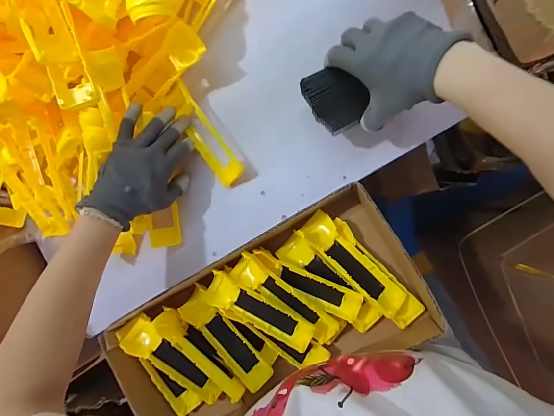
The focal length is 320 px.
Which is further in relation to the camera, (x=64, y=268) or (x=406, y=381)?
(x=64, y=268)

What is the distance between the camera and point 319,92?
0.39 meters

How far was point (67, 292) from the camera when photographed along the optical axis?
1.128 feet

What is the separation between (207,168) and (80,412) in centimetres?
51.6

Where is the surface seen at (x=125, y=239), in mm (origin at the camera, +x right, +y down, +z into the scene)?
(-225, 47, 480)

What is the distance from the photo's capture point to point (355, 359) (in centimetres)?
32.6

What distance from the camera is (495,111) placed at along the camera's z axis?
27.2cm

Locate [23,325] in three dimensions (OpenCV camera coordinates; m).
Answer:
(-0.249, 0.115, 0.318)

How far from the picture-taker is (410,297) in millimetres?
434

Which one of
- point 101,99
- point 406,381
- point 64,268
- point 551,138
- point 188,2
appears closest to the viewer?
point 551,138

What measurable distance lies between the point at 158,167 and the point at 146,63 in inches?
6.21

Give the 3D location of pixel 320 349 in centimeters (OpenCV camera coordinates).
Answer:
(6.1, 19.7, 45.1)

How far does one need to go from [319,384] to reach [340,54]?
33.3cm

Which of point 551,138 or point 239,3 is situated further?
point 239,3

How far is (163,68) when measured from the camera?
1.503 ft

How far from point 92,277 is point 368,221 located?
358mm

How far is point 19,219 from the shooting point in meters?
0.48

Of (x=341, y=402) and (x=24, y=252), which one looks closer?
(x=341, y=402)

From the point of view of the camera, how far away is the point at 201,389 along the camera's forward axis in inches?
19.41

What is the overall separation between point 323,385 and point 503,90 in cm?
29.1

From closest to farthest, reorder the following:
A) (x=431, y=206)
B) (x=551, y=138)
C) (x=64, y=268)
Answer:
(x=551, y=138)
(x=64, y=268)
(x=431, y=206)

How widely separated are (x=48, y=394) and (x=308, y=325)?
0.29 meters

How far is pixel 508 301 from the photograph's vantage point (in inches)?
21.87
